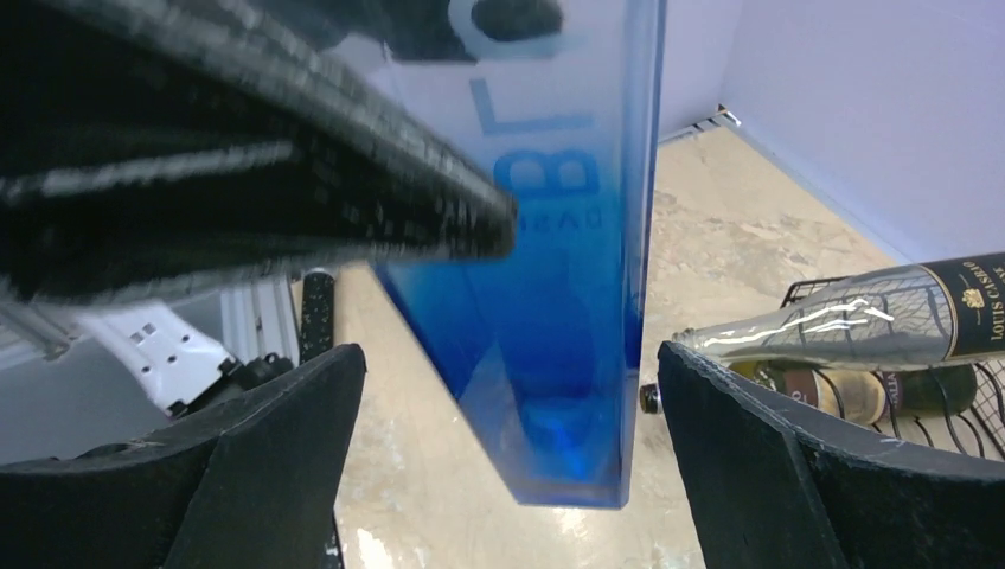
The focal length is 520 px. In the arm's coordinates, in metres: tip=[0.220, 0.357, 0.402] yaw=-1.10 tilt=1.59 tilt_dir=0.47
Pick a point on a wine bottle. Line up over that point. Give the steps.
Wine bottle: at (911, 317)
Going straight down, the gripper lands at: (505, 382)
Error right in the picture ≈ 0.280 m
Error up in the picture ≈ 0.167 m
Picture right, in the arm's axes = (cos(yaw), sin(yaw)) = (cos(-1.10), sin(-1.10)) = (0.454, -0.891)
Picture up, in the arm's axes = (-sin(yaw), cos(yaw)) = (0.891, 0.454)
Move = error right · picture right + error up · picture up = 0.280 · (0.454, -0.891) + 0.167 · (0.891, 0.454) = (0.276, -0.174) m
Target = tip + move = (0.220, 0.357) + (0.276, -0.174) = (0.496, 0.183) m
Length of the move = √(0.276² + (-0.174)²) = 0.326 m
Already lined up (within 0.02 m)? 0.326 ≥ 0.02, so no
